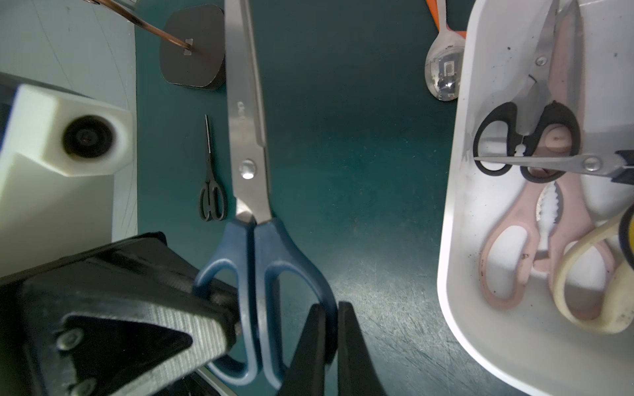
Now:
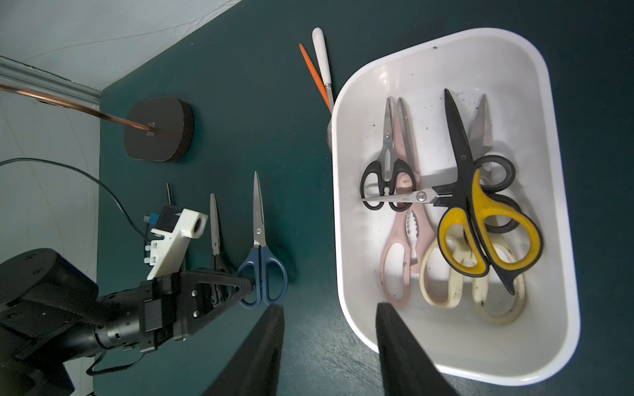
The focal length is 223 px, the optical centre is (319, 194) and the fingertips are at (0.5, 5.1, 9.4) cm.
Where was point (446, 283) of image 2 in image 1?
[597, 295]
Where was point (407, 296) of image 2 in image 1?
[518, 297]
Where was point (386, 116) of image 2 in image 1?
[546, 30]
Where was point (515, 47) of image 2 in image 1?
out of view
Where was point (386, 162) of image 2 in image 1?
[529, 106]
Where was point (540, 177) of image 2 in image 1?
out of view
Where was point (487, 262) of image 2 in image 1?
out of view
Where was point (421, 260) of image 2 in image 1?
[560, 256]
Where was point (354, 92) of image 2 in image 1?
out of view
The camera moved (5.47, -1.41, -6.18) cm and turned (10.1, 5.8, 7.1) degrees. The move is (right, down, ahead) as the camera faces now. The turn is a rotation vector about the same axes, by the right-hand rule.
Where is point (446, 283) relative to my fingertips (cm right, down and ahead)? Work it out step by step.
In image 1: (597, 295)
Lens distortion: small
Without the rotation = (597, 295) rotated by (-10.1, -5.8, -7.1) degrees = (576, 297)
Disparity in x = 576 - 446 = 130 px
Pixels from centre = 576 - 319 = 257 px
Depth = (focal length · move right - pixels from centre · move ahead) / disparity = (223 · 5.47 - 257 · (-6.18)) / 130 = (1219.81 - (-1588.26)) / 130 = 2808.07 / 130 = 21.6 cm
Right of the camera ≈ 12.3 cm
Down from the camera ≈ 8.1 cm
Offset = (right, down, depth) - fingertips = (12.3, 8.1, 21.6) - (0.5, 5.1, 9.4) = (11.8, 3.0, 12.2) cm
Would closing now pinch that exact spot? no
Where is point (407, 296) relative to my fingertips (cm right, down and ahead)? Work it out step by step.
In image 1: (518, 297)
Lens distortion: small
Without the rotation = (518, 297) rotated by (-10.1, -5.8, -7.1) degrees = (509, 312)
Disparity in x = 509 - 407 = 102 px
Pixels from centre = 509 - 319 = 190 px
Depth = (focal length · move right - pixels from centre · move ahead) / disparity = (223 · 5.47 - 190 · (-6.18)) / 102 = (1219.81 - (-1174.2)) / 102 = 2394.01 / 102 = 23.5 cm
Right of the camera ≈ 9.2 cm
Down from the camera ≈ 10.0 cm
Offset = (right, down, depth) - fingertips = (9.2, 10.0, 23.5) - (0.5, 5.1, 9.4) = (8.7, 4.9, 14.1) cm
Would closing now pinch that exact spot? no
